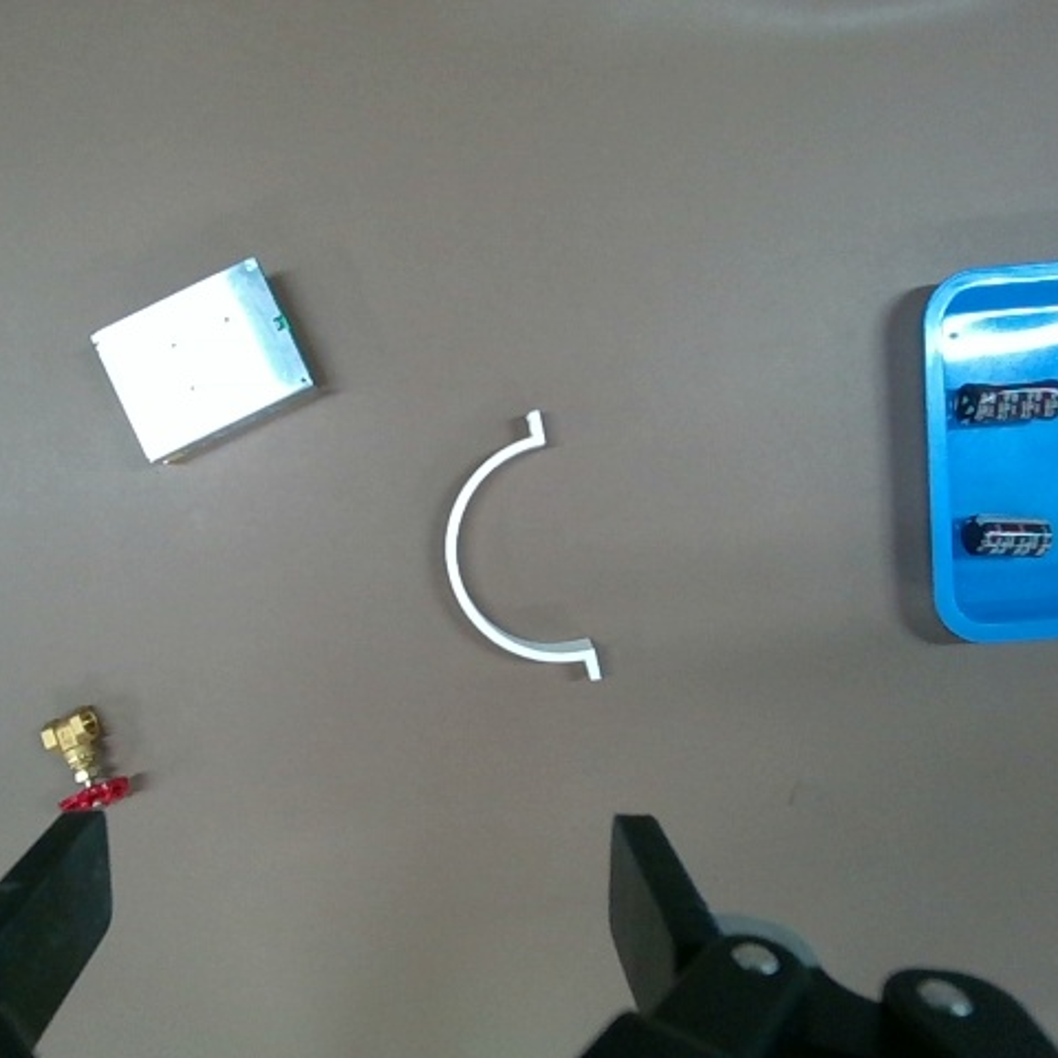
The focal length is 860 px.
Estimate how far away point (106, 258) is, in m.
0.64
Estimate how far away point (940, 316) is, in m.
0.59
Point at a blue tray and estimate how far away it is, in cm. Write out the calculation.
Pixel: (1010, 325)
Edge pixels: (1018, 265), (1018, 638)
Apparent size = 638 - 265 = 373 px
Physical size ≈ 26.1 cm
Distance from the camera = focal length · physical size / apparent size = 860 · 26.1 / 373 = 60.2 cm
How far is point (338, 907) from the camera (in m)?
0.66
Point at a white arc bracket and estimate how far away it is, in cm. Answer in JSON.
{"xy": [569, 651], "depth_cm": 62.2}
